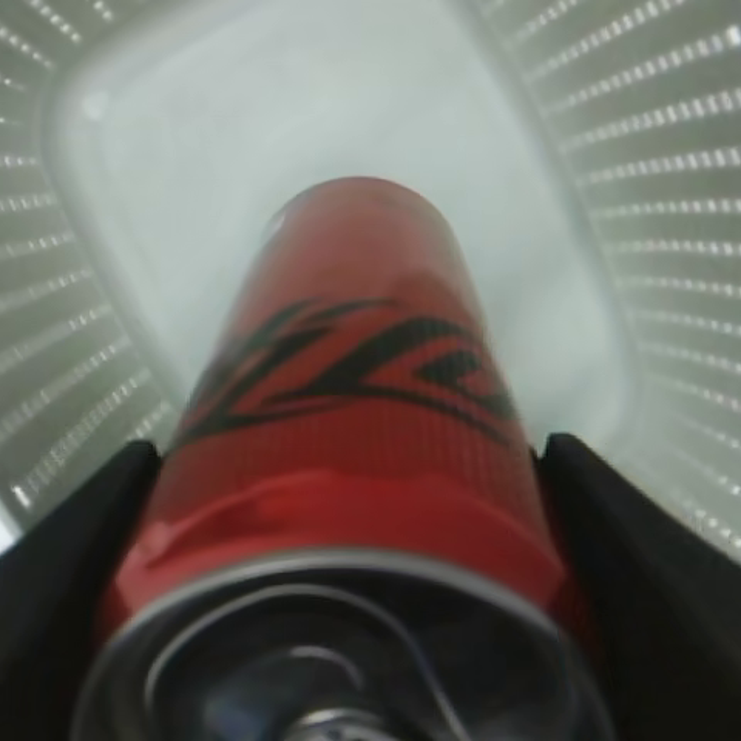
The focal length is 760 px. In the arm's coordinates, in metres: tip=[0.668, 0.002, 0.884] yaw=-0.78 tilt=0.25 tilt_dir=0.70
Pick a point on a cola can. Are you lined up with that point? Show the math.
Cola can: pixel (349, 386)
Where the gripper would land: (354, 501)
Offset right in the picture ≈ -0.002 m
Offset up in the picture ≈ 0.026 m
Picture right, in the arm's axes = (cos(yaw), sin(yaw)) = (cos(-0.78), sin(-0.78)) = (0.711, -0.703)
Picture up, in the arm's axes = (-sin(yaw), cos(yaw)) = (0.703, 0.711)
Move = offset right · picture right + offset up · picture up = -0.002 · (0.711, -0.703) + 0.026 · (0.703, 0.711) = (0.017, 0.020) m
New position = tip + move = (0.668, 0.002) + (0.017, 0.020) = (0.685, 0.022) m
Distance to move = √(0.017² + 0.020²) = 0.026 m
Lined up (within 0.02 m)? 0.026 ≥ 0.02, so no
